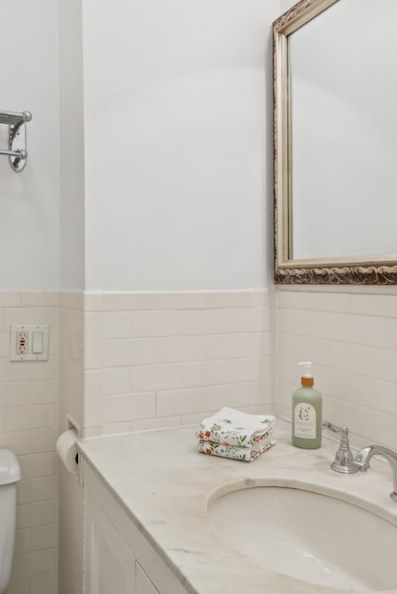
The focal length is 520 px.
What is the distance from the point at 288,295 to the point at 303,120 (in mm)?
506

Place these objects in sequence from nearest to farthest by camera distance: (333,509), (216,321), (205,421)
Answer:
1. (333,509)
2. (205,421)
3. (216,321)

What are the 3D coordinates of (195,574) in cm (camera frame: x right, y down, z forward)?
(-1, 40, 77)

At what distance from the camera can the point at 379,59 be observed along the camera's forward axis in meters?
1.21

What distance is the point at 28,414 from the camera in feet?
5.22

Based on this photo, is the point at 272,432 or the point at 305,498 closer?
the point at 305,498

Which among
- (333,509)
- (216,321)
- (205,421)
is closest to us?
(333,509)

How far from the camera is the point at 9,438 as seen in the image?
61.7 inches

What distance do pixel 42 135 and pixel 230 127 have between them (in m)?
0.59

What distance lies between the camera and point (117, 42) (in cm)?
135

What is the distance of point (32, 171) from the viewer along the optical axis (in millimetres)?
1568

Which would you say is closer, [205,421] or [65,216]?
[205,421]

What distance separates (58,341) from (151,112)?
755 mm

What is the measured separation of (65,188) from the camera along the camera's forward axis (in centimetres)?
154

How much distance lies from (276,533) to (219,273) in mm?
699

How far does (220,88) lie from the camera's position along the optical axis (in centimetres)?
149

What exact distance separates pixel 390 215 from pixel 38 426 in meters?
1.18

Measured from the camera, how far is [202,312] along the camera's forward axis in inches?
58.7

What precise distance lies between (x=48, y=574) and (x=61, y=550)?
0.10m

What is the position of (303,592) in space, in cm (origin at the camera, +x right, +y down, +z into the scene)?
(14, 41, 74)

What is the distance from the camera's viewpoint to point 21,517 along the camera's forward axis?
1.60 m

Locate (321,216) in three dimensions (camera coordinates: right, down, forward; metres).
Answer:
(0.33, -0.22, 1.41)

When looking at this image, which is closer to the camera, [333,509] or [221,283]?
[333,509]
